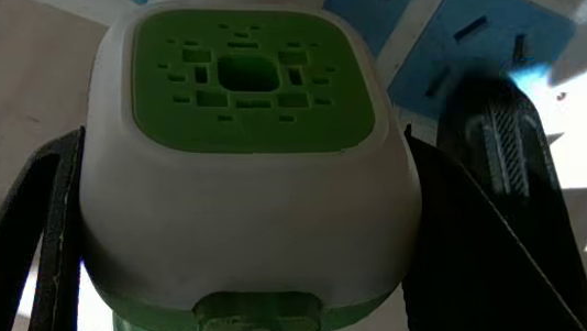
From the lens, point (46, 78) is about 0.203 m away.
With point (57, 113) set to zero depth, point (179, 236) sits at -0.110 m.
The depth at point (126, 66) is 0.108 m.
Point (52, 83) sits 0.203 m from the camera.
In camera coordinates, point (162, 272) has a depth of 0.101 m.
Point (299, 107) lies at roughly 0.109 m from the camera.
